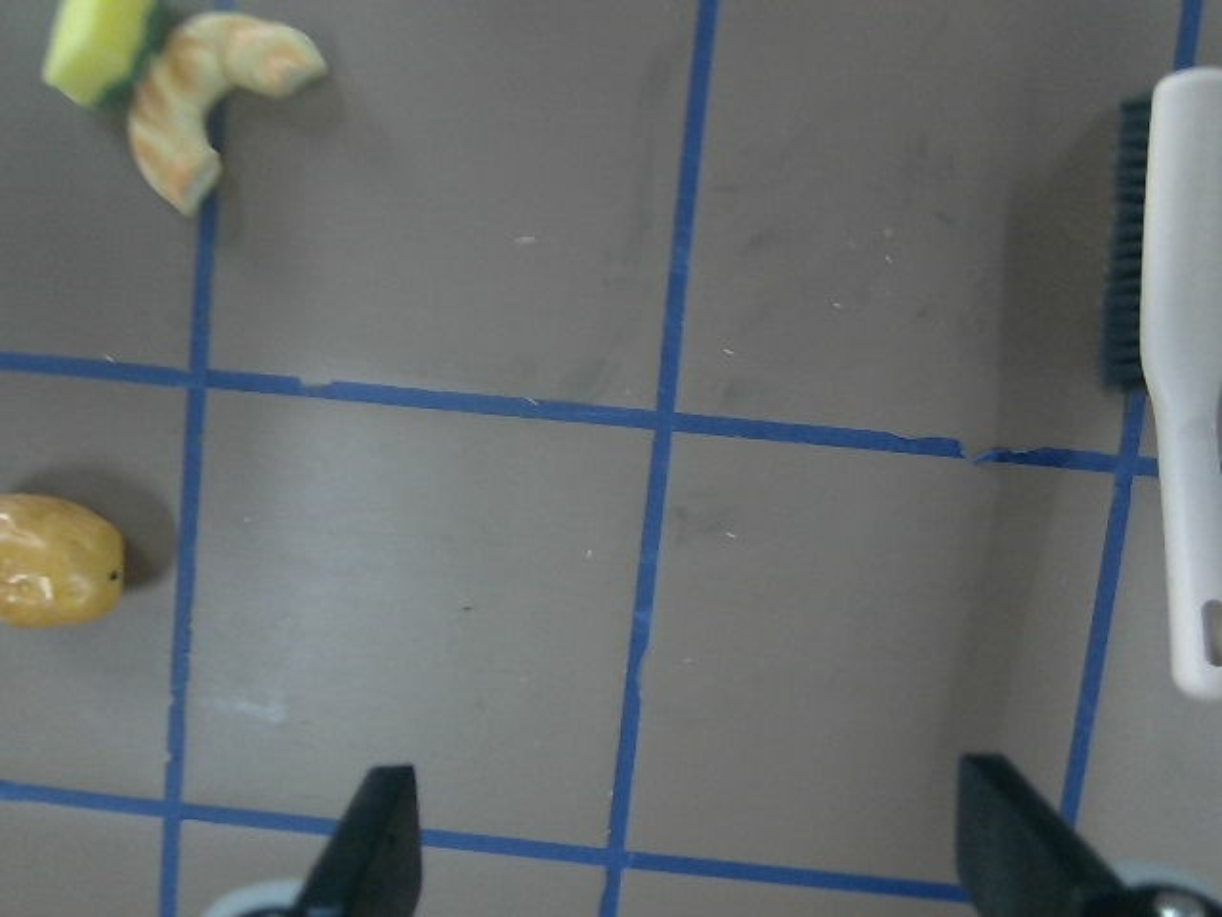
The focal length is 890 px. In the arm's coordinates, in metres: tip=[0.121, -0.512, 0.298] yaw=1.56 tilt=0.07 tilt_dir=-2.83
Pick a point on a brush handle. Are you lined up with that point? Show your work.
Brush handle: pixel (1180, 243)
Where the gripper would land: (655, 547)
Error right in the picture ≈ 0.232 m
Error up in the picture ≈ 0.140 m
Picture right, in the arm's axes = (cos(yaw), sin(yaw)) = (cos(1.56), sin(1.56)) = (0.011, 1.000)
Picture up, in the arm's axes = (-sin(yaw), cos(yaw)) = (-1.000, 0.011)
Move = error right × picture right + error up × picture up = 0.232 × (0.011, 1.000) + 0.140 × (-1.000, 0.011) = (-0.137, 0.234) m
New position = tip + move = (0.121, -0.512) + (-0.137, 0.234) = (-0.016, -0.278) m
Distance to move = √((-0.137)² + 0.234²) = 0.271 m
Lined up (within 0.02 m)? 0.271 ≥ 0.02, so no
